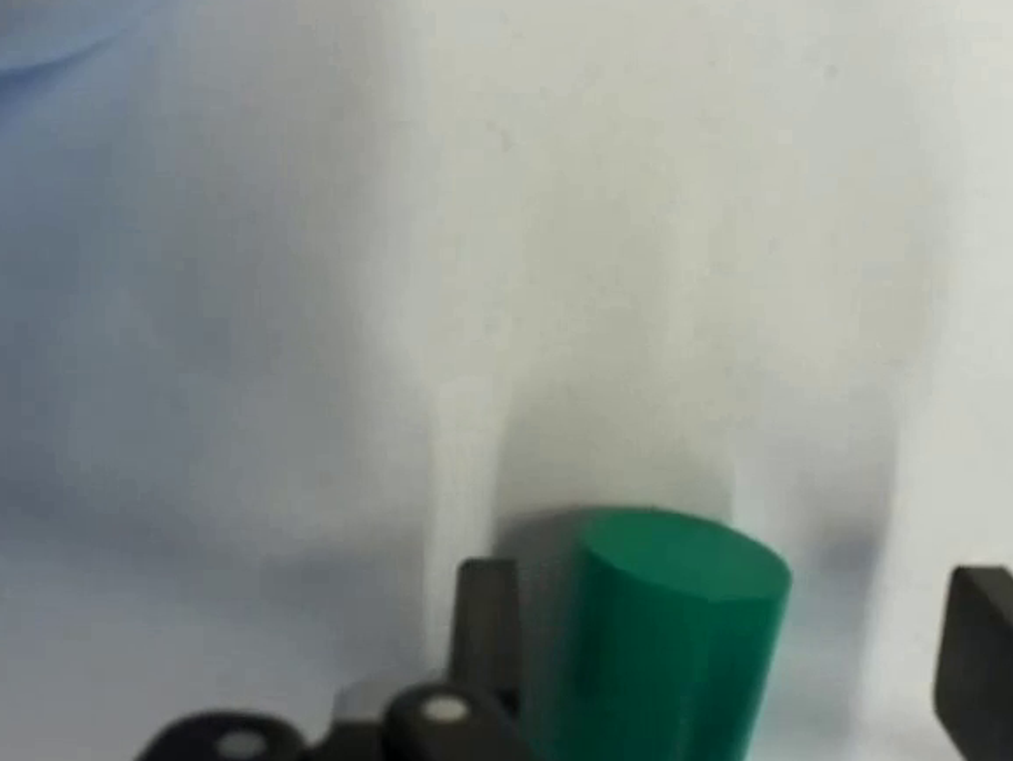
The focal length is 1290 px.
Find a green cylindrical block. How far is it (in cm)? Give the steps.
Location: (673, 581)
Edge pixels: (559, 663), (756, 713)
Size in the image = √((756 - 559)² + (713 - 663)²) = 203 px
Real size ≈ 2.7 cm
Depth = focal length × real size / size in the image = 1290 × 2.7 / 203 = 17.2 cm
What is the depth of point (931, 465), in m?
0.183
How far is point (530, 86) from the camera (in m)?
0.168
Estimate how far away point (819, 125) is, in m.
0.168
